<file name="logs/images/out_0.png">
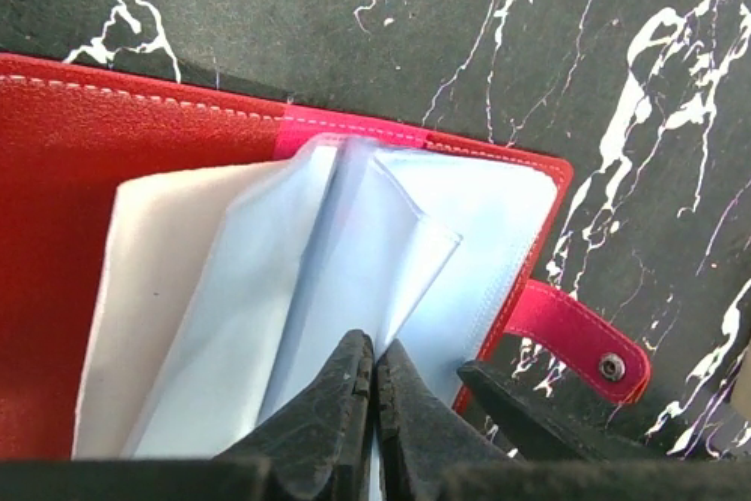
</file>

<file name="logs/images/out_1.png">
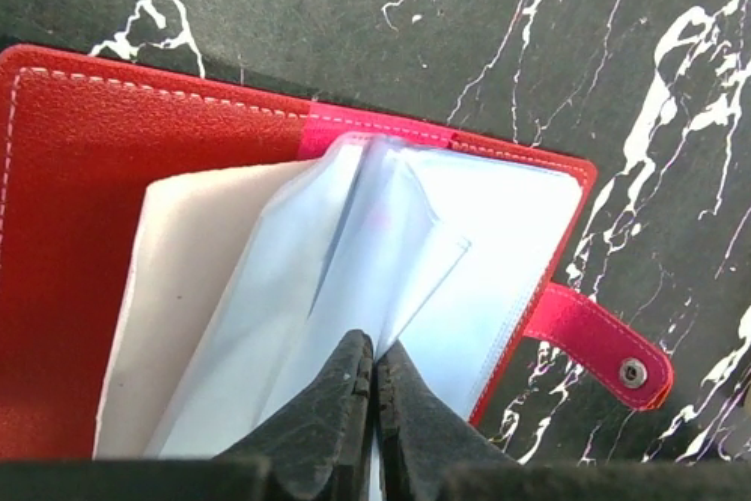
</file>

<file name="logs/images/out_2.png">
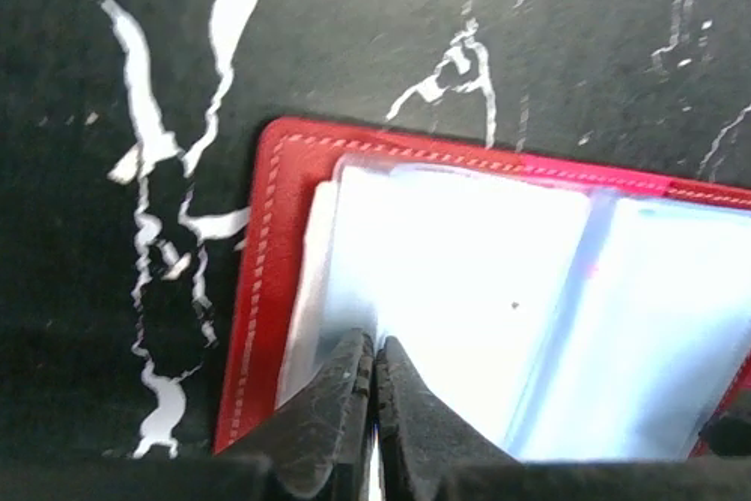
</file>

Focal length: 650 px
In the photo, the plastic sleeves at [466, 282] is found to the right of the gripper.
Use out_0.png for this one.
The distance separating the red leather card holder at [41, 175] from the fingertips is 3 inches.
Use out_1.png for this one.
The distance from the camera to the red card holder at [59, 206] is 5 inches.
